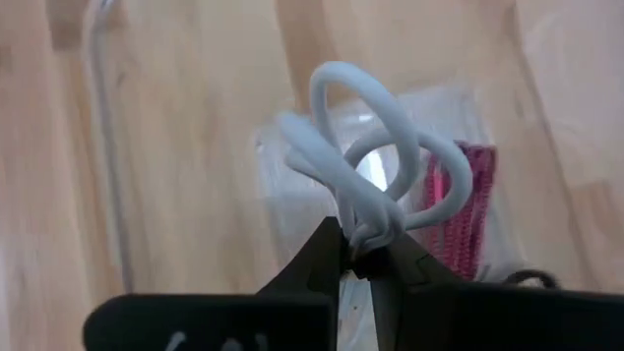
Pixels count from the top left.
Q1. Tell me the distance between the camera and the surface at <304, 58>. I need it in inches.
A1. 7.1 inches

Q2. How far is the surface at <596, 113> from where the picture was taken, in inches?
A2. 6.8 inches

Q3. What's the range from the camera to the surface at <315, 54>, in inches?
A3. 7.1 inches

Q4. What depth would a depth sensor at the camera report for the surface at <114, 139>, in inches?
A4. 7.0 inches

